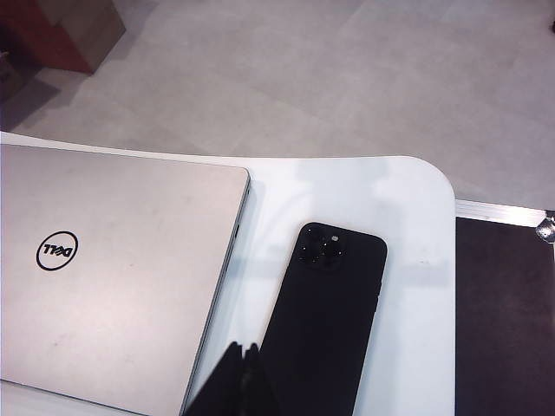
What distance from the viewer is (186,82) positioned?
149.6cm

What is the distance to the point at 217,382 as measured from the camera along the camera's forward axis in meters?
0.083

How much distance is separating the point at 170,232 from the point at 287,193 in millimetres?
119

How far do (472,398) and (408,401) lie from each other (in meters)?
0.202

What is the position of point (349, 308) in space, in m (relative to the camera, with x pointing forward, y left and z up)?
(0.322, -0.055, -0.083)

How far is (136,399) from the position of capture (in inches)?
11.77

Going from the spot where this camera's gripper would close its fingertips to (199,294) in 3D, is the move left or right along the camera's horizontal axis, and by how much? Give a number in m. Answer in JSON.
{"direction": "left", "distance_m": 0.061}

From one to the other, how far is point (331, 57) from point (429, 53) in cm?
34.7

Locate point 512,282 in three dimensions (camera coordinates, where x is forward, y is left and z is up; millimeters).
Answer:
(501, -290, -95)

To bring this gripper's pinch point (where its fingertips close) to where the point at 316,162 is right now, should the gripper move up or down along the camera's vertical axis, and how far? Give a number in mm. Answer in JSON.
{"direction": "up", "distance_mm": 83}

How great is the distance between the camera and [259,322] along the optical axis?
33.5cm

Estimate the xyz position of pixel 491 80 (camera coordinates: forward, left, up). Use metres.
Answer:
(1.316, -0.693, 0.420)

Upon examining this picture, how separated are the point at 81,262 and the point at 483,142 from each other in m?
1.176

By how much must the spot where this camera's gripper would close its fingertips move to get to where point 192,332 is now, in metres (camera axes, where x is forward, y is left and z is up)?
(0.223, 0.063, -0.064)

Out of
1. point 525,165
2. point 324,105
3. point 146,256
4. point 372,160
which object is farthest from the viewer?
point 324,105

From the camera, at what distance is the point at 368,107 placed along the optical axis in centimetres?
132.5

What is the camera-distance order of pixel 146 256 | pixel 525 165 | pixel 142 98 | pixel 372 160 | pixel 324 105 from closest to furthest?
1. pixel 146 256
2. pixel 372 160
3. pixel 525 165
4. pixel 324 105
5. pixel 142 98

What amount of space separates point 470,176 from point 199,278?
3.361 feet

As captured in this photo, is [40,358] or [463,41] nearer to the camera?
[40,358]

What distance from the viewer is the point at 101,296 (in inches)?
13.51

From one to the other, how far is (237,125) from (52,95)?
2.582ft

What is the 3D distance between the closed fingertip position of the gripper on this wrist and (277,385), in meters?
0.224

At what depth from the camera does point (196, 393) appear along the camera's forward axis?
1.005 feet

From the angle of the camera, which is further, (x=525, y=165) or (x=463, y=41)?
(x=463, y=41)

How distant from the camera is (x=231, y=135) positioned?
1.335 meters

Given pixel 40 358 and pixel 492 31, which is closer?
pixel 40 358

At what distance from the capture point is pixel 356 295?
32.6 cm
